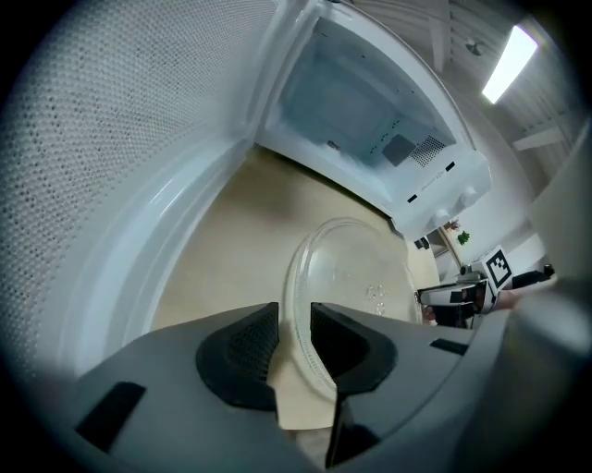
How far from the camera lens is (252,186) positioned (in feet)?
0.600

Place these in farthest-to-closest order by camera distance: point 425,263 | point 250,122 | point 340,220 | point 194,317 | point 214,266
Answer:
point 425,263
point 340,220
point 250,122
point 214,266
point 194,317

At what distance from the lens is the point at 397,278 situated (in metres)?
0.219

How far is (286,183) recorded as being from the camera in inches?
8.53

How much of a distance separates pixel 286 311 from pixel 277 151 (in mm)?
234

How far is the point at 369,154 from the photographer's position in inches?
14.63

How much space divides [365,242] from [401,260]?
12.1 cm

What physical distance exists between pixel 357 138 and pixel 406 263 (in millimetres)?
398

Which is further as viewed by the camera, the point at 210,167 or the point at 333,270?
the point at 333,270

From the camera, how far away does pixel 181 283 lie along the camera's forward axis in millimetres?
93

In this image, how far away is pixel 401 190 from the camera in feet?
0.815

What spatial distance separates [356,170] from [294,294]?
0.288m

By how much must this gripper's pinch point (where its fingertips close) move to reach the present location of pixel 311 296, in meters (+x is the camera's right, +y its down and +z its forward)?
(0.008, 0.010, 0.033)

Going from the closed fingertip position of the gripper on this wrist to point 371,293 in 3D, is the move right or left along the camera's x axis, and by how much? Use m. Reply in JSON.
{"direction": "right", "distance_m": 0.098}

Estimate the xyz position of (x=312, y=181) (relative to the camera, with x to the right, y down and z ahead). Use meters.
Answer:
(0.030, -0.105, 0.254)

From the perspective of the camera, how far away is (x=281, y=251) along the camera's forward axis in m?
0.152

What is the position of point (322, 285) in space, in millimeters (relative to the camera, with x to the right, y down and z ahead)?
(30, 55, 153)

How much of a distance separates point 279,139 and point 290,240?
0.165m

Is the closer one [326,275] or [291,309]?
[291,309]

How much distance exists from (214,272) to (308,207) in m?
0.155

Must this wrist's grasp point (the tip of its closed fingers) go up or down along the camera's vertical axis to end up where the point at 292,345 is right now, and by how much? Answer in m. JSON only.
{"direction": "down", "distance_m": 0.048}

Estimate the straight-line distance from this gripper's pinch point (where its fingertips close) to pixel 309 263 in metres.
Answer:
0.054

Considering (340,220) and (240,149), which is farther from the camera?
(340,220)

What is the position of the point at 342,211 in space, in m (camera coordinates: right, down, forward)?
(0.085, -0.047, 0.246)

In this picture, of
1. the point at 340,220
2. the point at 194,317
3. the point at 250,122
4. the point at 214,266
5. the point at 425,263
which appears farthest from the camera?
the point at 425,263

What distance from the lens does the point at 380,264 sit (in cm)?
21.4

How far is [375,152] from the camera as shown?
356 mm
